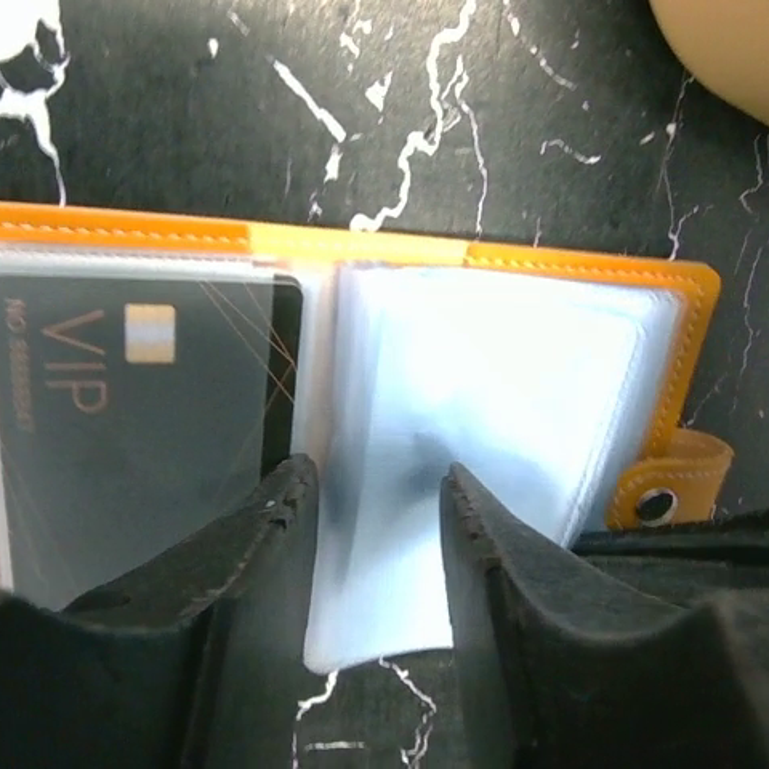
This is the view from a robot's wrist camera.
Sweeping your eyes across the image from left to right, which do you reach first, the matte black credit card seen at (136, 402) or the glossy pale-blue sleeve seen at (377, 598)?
the matte black credit card

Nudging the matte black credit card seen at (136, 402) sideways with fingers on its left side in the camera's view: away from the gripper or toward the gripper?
toward the gripper

